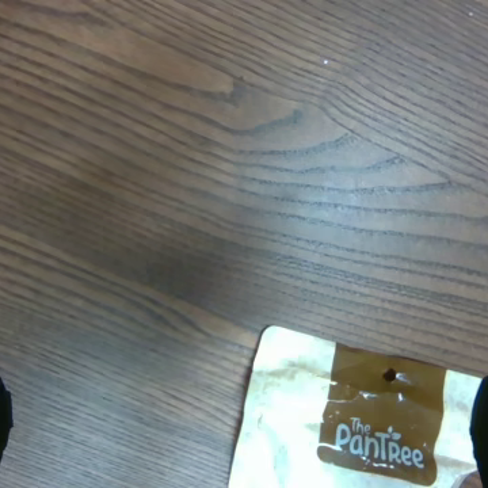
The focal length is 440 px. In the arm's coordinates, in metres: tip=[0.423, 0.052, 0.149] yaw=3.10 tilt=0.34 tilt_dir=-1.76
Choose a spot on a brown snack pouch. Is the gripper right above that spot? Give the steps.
Brown snack pouch: pixel (358, 415)
Going straight down, the gripper lands at: (219, 271)
Gap right in the image ~ 0.084 m
Gap up in the image ~ -0.089 m
Image right, in the arm's axes = (cos(yaw), sin(yaw)) = (cos(3.10), sin(3.10)) = (-0.999, 0.042)
Image up, in the arm's axes = (-sin(yaw), cos(yaw)) = (-0.042, -0.999)
Move = gap right * image right + gap up * image up = 0.084 * (-0.999, 0.042) + (-0.089) * (-0.042, -0.999) = (-0.080, 0.092) m
Goal = tip + move = (0.423, 0.052) + (-0.080, 0.092) = (0.343, 0.144) m
Distance to move = sqrt((-0.080)**2 + 0.092**2) = 0.122 m
Lined up (within 0.02 m)? 0.122 >= 0.02, so no
